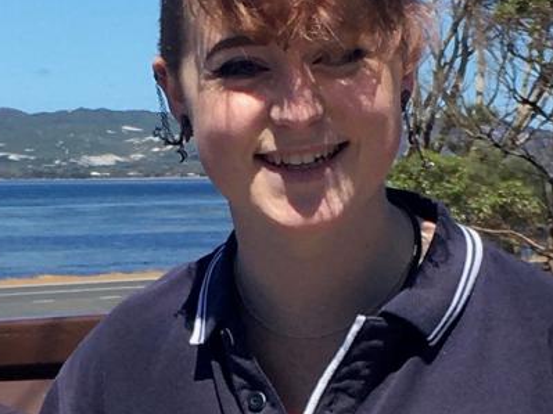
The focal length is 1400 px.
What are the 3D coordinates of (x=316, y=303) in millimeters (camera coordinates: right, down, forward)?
(38, 92, 1337)

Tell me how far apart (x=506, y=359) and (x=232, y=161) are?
30cm

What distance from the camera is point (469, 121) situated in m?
13.6

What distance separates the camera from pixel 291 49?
4.06ft

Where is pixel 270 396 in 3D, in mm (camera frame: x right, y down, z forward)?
(-5, 175, 1295)

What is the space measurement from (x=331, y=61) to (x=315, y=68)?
0.05 ft

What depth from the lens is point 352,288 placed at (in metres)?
1.34

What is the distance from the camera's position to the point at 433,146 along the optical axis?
45.6 feet

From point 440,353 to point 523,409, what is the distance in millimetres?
89

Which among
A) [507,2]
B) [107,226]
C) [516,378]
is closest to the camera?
[516,378]

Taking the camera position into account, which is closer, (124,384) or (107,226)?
(124,384)

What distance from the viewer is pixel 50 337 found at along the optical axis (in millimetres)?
3198

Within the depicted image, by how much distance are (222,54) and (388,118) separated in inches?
6.4

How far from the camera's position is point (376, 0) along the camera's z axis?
4.08ft

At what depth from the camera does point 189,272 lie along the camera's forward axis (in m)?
1.48

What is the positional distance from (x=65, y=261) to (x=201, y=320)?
4606cm

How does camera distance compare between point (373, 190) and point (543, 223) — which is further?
point (543, 223)

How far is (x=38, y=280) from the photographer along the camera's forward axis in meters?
33.1

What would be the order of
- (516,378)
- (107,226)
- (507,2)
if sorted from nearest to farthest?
(516,378) → (507,2) → (107,226)

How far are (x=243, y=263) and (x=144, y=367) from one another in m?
0.14

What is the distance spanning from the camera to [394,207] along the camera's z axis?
4.60ft

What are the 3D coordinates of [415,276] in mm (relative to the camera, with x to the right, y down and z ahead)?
(131, 65, 1335)

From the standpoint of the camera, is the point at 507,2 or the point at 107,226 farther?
the point at 107,226
